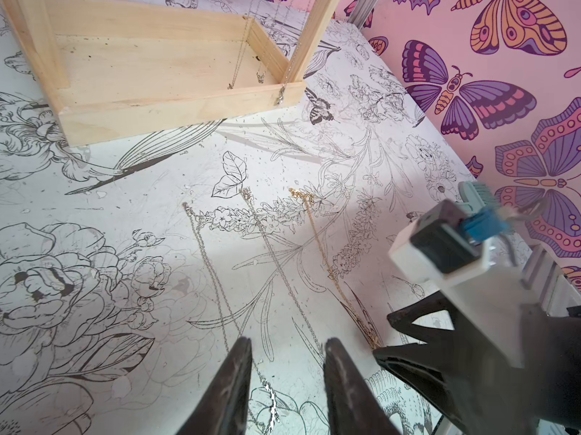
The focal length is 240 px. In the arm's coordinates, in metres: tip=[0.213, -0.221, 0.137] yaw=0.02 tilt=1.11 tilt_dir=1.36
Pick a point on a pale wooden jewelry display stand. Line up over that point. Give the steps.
Pale wooden jewelry display stand: pixel (133, 65)
Going straight down, the gripper lands at: (221, 370)
Offset right in the image: about -0.151 m
Offset up in the image: about 0.293 m
Image right, in the arm's axes = (cos(yaw), sin(yaw)) = (cos(0.02), sin(0.02)) = (1.000, 0.020)
Image up, in the arm's axes = (-sin(yaw), cos(yaw)) = (-0.020, 1.000)
Move = offset right * image right + offset up * image up = -0.151 * (1.000, 0.020) + 0.293 * (-0.020, 1.000) = (-0.157, 0.290) m
Goal = tip + move = (0.213, -0.221) + (-0.157, 0.290) = (0.056, 0.069) m
Length of the move = sqrt((-0.157)^2 + 0.290^2) = 0.330 m
Lined up already (within 0.02 m)? 0.330 >= 0.02, so no
